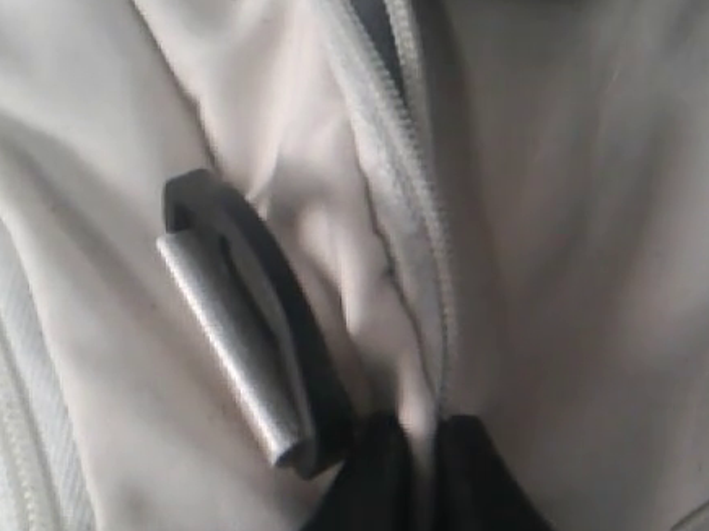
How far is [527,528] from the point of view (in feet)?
0.277

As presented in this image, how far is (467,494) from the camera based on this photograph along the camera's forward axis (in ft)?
0.298

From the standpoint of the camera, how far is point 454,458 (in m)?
0.100

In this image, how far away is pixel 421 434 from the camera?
108 millimetres

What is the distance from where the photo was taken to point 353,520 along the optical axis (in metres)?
0.087

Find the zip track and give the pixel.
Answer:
[415,236]

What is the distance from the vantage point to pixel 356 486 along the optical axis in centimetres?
9.4

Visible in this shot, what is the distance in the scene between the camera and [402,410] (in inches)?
4.43
